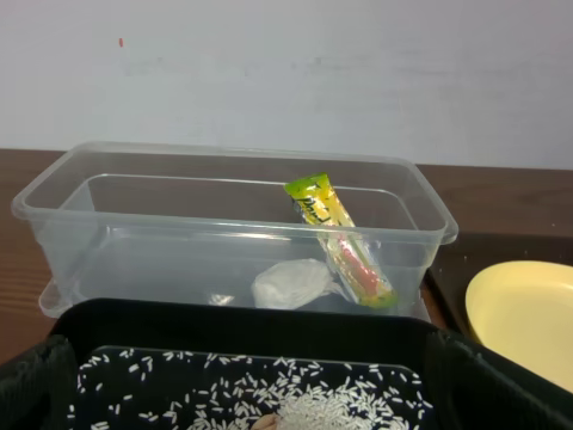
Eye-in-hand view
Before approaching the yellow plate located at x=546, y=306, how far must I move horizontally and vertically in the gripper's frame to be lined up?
26.1 cm to the right, 14.6 cm down
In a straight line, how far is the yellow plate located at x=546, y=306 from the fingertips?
Around 35.8 cm
